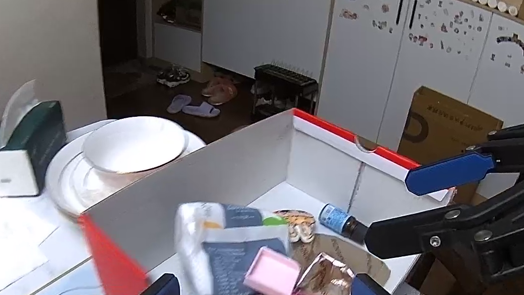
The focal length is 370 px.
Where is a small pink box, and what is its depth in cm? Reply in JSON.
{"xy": [274, 273], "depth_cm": 32.6}
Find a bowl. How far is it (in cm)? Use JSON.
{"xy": [134, 144], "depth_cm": 40.7}
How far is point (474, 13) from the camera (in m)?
1.33
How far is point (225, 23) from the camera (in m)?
2.27
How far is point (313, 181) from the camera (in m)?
0.46
